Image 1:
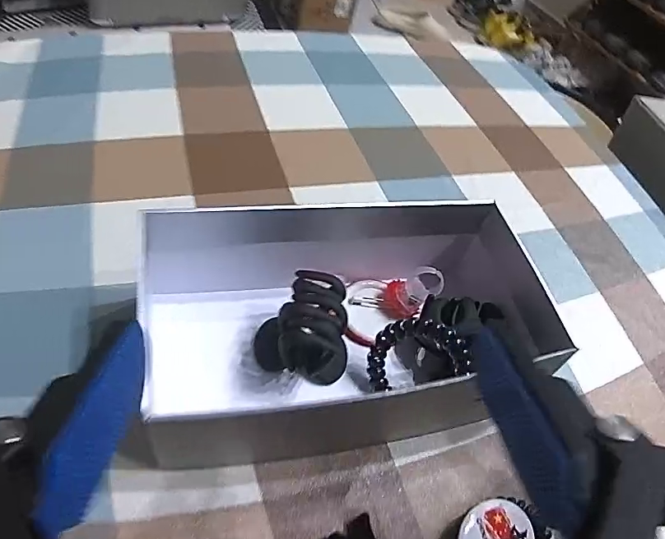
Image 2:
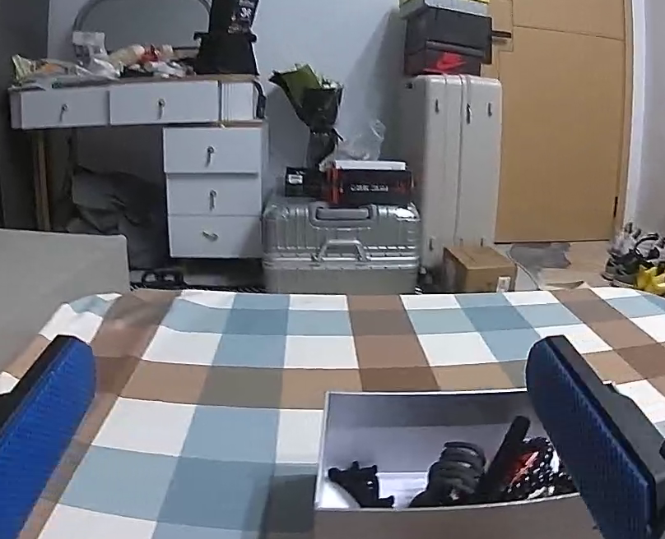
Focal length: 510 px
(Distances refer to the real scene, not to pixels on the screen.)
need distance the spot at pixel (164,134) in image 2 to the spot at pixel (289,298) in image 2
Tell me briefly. Close to 48.5 inches.
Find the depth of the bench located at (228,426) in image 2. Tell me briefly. The depth is 13.6 inches.
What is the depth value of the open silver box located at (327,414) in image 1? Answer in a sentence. The camera is 7.0 inches from the open silver box located at (327,414) in image 1.
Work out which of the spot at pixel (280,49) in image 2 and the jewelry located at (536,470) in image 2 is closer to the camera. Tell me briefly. The jewelry located at (536,470) in image 2 is closest.
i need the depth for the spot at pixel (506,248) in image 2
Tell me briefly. Maybe 87.0 inches.
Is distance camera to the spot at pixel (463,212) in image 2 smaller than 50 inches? No.
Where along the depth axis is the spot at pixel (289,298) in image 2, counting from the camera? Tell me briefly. 22.7 inches or so.
